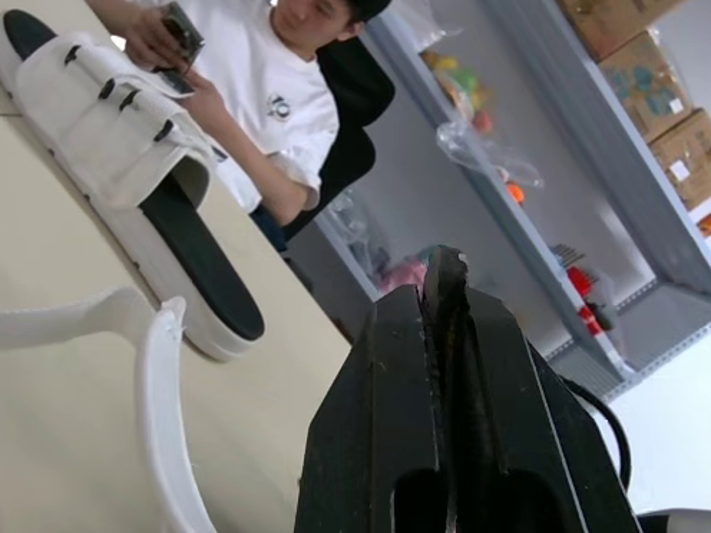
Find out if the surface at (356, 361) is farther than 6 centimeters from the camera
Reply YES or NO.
YES
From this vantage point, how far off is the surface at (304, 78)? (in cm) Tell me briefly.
Relative to the camera, the surface at (304, 78) sits at a depth of 116.2 centimeters.
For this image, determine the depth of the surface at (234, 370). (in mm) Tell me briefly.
Seen from the camera, the surface at (234, 370) lies at a depth of 374 millimeters.
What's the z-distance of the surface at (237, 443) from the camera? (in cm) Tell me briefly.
The camera sees the surface at (237, 443) at a depth of 32.1 centimeters.
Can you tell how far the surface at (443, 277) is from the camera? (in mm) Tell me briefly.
Relative to the camera, the surface at (443, 277) sits at a depth of 82 millimeters.
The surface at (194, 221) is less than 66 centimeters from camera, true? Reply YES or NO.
YES
